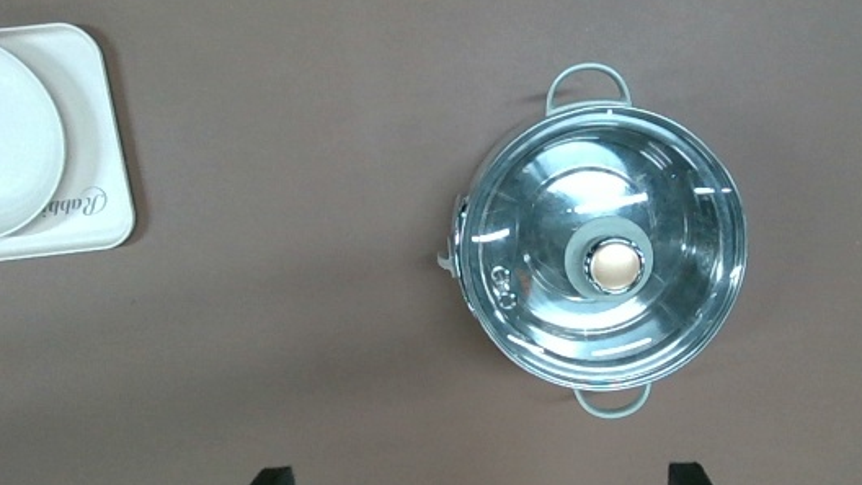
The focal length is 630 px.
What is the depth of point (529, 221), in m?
0.59
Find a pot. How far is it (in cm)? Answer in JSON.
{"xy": [595, 258], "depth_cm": 47.4}
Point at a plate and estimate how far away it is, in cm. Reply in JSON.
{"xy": [33, 149], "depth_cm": 61.3}
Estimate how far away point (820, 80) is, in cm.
63.0
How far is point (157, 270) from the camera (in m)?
0.64
